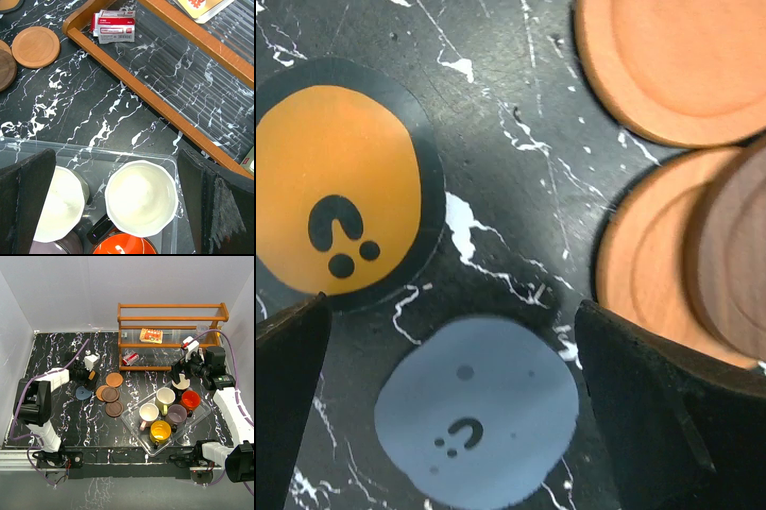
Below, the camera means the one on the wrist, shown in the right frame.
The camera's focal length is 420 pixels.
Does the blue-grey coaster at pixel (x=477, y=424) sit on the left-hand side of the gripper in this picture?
No
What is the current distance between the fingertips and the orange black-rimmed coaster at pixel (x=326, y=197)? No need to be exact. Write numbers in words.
Six centimetres
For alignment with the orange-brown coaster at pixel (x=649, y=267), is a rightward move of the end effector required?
Yes
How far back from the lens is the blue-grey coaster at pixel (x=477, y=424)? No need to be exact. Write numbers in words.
Seventeen centimetres
